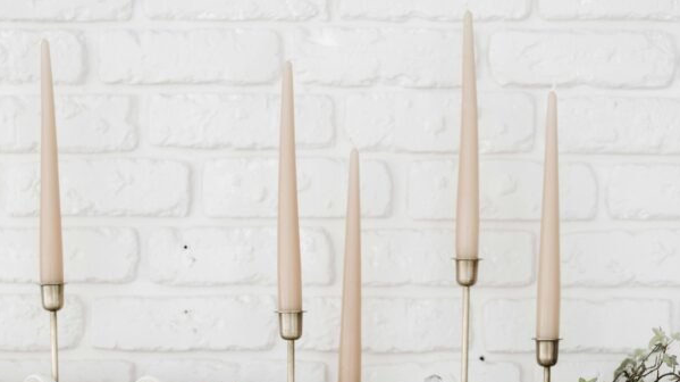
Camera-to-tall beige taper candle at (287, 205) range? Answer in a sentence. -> From the viewpoint of this photo, the tall beige taper candle at (287, 205) is 1.63 m away.
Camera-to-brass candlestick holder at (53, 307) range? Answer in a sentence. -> From the viewpoint of this photo, the brass candlestick holder at (53, 307) is 1.67 m away.
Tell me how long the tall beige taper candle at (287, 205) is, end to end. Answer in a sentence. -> The actual length of the tall beige taper candle at (287, 205) is close to 0.24 m.
